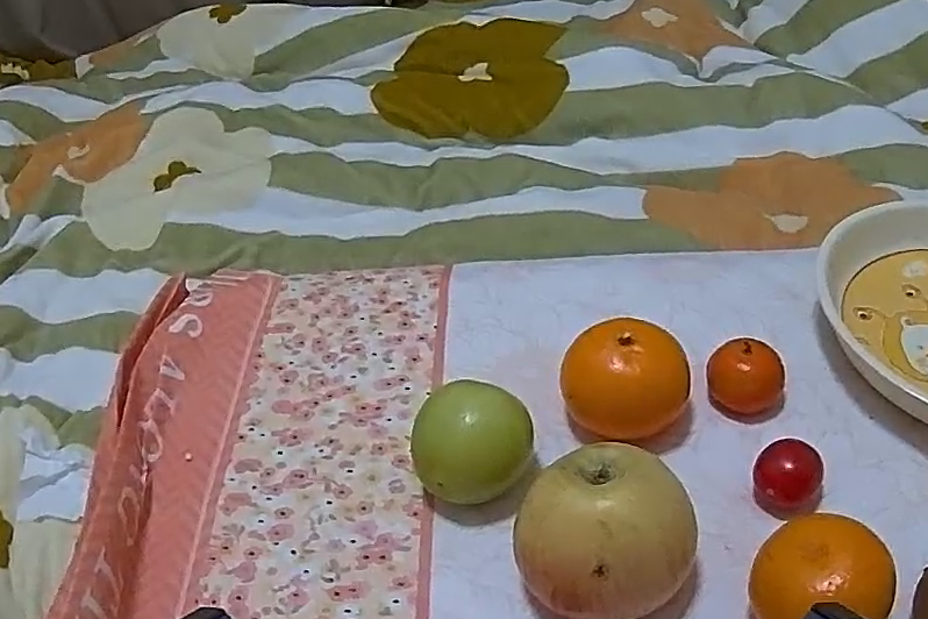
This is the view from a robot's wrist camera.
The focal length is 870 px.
(1) Turn the image upside down: which of the large apple at (605,535) or the green apple at (471,442) would now appear lower?
[a] the large apple
[b] the green apple
Solution: [b] the green apple
(2) Is it false that the large apple at (605,535) sits right of the photo's centre?
[a] no
[b] yes
Solution: [a] no
